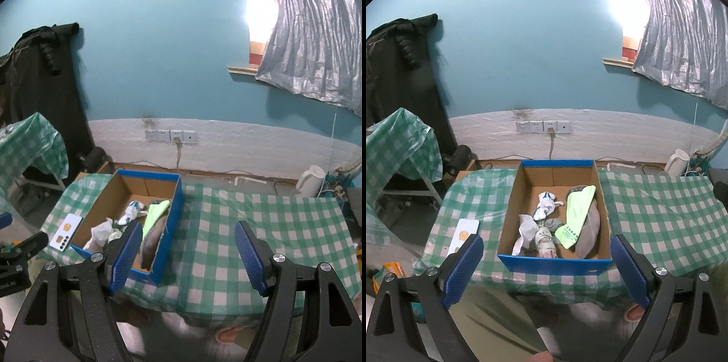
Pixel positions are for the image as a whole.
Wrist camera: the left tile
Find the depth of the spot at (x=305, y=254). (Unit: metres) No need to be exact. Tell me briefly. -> The spot at (x=305, y=254) sits 0.39 metres from the camera.
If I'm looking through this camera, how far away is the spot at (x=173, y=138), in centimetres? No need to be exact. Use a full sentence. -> The range from the camera to the spot at (x=173, y=138) is 108 centimetres.
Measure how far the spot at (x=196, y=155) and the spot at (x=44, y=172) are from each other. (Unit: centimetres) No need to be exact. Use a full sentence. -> The vector from the spot at (x=196, y=155) to the spot at (x=44, y=172) has a length of 97 centimetres.
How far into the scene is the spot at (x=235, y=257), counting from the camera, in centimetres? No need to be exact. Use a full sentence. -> In this image, the depth of the spot at (x=235, y=257) is roughly 42 centimetres.
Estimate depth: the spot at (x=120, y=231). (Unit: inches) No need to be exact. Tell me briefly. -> The depth of the spot at (x=120, y=231) is 18 inches.
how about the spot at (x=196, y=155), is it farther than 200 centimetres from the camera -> No
